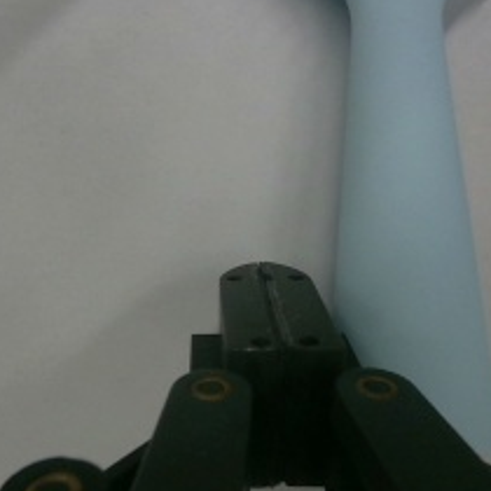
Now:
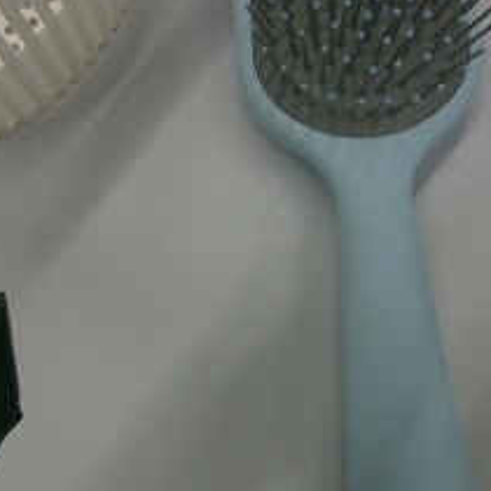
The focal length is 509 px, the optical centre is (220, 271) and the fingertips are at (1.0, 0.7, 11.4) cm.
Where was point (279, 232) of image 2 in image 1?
[281, 68]
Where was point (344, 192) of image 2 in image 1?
[363, 6]
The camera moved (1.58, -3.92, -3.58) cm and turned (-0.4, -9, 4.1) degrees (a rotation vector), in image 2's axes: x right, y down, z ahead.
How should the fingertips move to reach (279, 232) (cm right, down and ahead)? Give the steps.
Match in image 1: (281, 68)
Lens distortion: small
Without the rotation = (281, 68) rotated by (0.4, 9, -4.1) degrees = (349, 51)
Parallax in y = 51 - 232 = -181 px
Pixels from centre = 51 - 271 = -220 px
Depth = (focal length * move down - pixels from centre * move ahead) / parallax = (509 * (-3.92) - (-220) * (-3.58)) / (-181) = (-1995.28 - 787.6) / (-181) = -2782.88 / (-181) = 15.4 cm
Right of the camera = (x - centre x) * depth / focal length = (279 - 220) * 15.4 / 509 = 1.8 cm
Down from the camera = (y - centre y) * depth / focal length = (232 - 271) * 15.4 / 509 = -1.2 cm
Offset = (right, down, depth) - fingertips = (1.8, -1.2, 15.4) - (1.0, 0.7, 11.4) = (0.8, -1.9, 4.0) cm
If I closed now, would that point be between the fingertips? no
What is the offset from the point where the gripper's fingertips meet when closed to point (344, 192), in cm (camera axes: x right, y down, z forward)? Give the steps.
Match in image 1: (363, 6)
Lens distortion: small
Without the rotation = (363, 6) rotated by (0.4, 9, -4.1) degrees = (433, -27)
Parallax in y = -27 - 192 = -219 px
Pixels from centre = -27 - 271 = -298 px
Depth = (focal length * move down - pixels from centre * move ahead) / parallax = (509 * (-3.92) - (-298) * (-3.58)) / (-219) = (-1995.28 - 1066.84) / (-219) = -3062.12 / (-219) = 14.0 cm
Right of the camera = (x - centre x) * depth / focal length = (344 - 220) * 14.0 / 509 = 3.4 cm
Down from the camera = (y - centre y) * depth / focal length = (192 - 271) * 14.0 / 509 = -2.2 cm
Offset = (right, down, depth) - fingertips = (3.4, -2.2, 14.0) - (1.0, 0.7, 11.4) = (2.4, -2.9, 2.6) cm
If I closed now, would that point be between the fingertips? no
